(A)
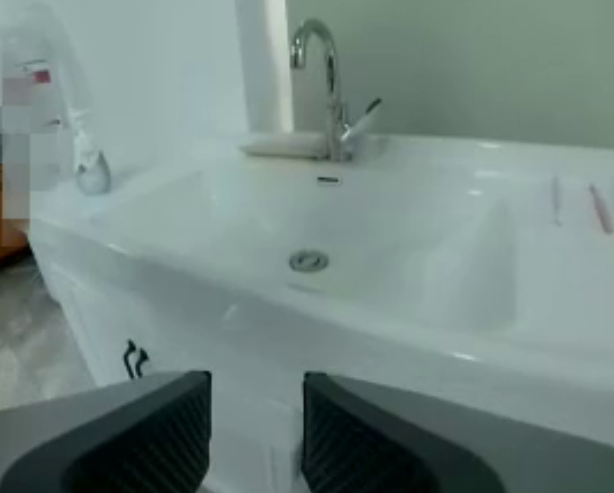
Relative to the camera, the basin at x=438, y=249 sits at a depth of 55.7 cm.
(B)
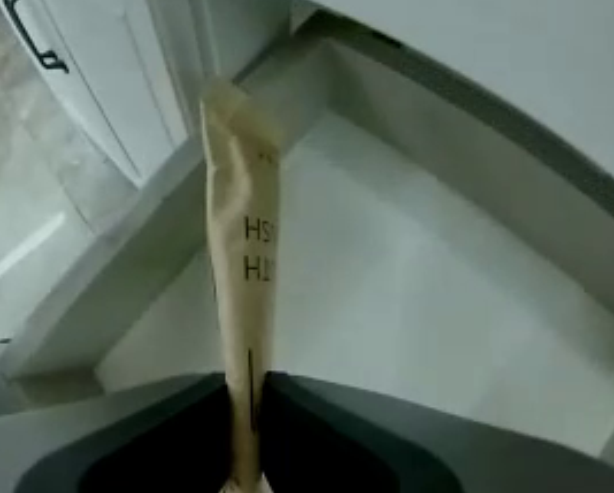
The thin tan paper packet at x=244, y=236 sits 10.1 cm from the camera.
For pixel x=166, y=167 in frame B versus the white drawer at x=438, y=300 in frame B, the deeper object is the white drawer at x=438, y=300 in frame B.
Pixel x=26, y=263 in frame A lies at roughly 178.2 cm from the camera.
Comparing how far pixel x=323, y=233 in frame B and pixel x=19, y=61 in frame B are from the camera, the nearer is pixel x=323, y=233 in frame B.
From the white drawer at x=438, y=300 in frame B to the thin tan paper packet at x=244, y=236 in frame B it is 10.6 cm.
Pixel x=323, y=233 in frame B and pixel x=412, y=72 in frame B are 8.3 cm apart.
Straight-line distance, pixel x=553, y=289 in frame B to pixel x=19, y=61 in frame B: 156.1 cm.
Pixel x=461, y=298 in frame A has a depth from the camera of 46.6 cm.
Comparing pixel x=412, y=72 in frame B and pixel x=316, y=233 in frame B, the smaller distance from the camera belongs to pixel x=412, y=72 in frame B.
